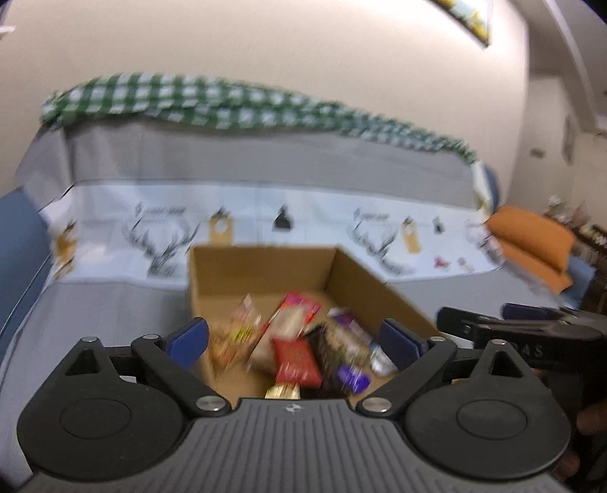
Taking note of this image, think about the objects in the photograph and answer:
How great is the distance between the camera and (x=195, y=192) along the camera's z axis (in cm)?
65.9

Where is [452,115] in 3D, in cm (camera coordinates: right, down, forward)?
(79.3, -69.7, 113.2)

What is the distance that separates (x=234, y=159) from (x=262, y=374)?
21.16 inches

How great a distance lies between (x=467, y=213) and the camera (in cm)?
109.3

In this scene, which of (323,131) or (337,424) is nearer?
(337,424)

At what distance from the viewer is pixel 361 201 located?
0.853 m

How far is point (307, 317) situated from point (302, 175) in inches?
17.70

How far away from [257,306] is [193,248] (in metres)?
0.151

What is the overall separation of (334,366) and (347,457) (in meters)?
0.304

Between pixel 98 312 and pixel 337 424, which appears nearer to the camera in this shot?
pixel 337 424

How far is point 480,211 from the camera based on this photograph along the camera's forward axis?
1148mm

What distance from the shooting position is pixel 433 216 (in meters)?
0.977

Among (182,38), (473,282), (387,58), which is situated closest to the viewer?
(182,38)

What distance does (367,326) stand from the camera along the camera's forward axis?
1.490 feet

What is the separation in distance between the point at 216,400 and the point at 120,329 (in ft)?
1.379

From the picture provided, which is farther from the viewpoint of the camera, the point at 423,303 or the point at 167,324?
the point at 423,303

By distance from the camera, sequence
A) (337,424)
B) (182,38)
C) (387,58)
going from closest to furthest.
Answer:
(337,424) → (182,38) → (387,58)

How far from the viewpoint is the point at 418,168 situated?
95.1 centimetres

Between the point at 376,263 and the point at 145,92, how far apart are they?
78.9 centimetres

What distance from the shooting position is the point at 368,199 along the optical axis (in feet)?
2.831

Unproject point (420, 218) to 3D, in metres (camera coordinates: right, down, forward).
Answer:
(0.451, -0.130, 0.943)

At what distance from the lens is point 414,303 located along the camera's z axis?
0.641m

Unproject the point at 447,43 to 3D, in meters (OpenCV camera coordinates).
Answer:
(0.771, -1.065, 0.963)
